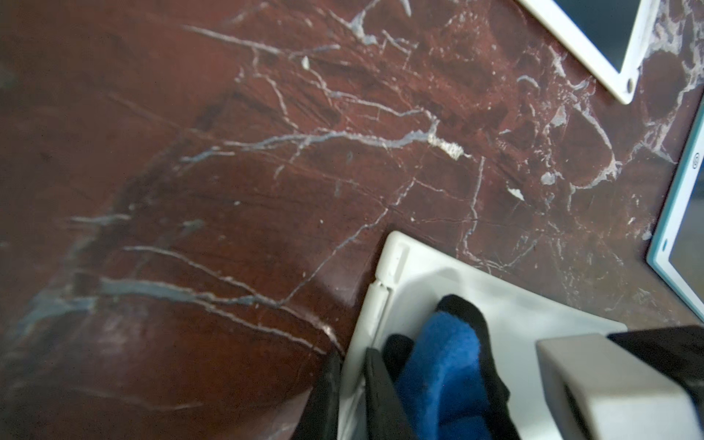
Operator: How do the cloth at (445, 366) and the white tablet at (437, 289) compare, which is closer to the camera?
Robot: cloth
Operator: How far apart are the cloth at (445, 366) and the white tablet at (437, 289) in real space, point to point? I need it in meters. Digits only.
Robot: 0.030
Operator: Which is the more distant of pixel (474, 172) and pixel (386, 80)?
Robot: pixel (474, 172)
Operator: depth check: pixel (200, 380) vs pixel (571, 284), which is farther
Robot: pixel (571, 284)
